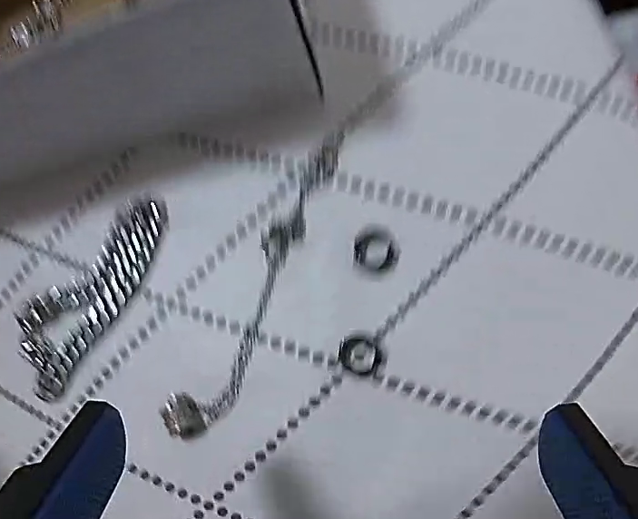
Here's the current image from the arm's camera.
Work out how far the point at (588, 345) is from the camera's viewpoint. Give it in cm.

15.7

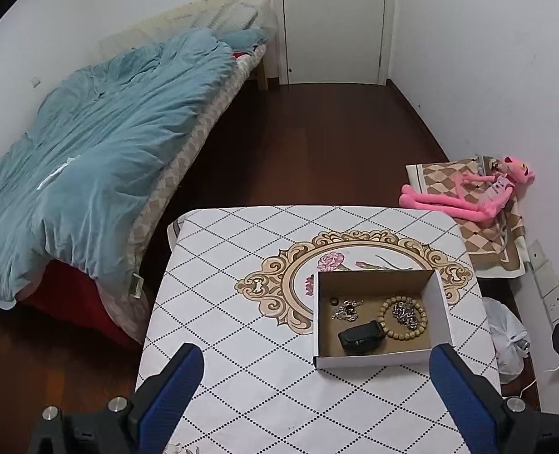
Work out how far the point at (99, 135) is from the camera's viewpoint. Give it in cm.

75.3

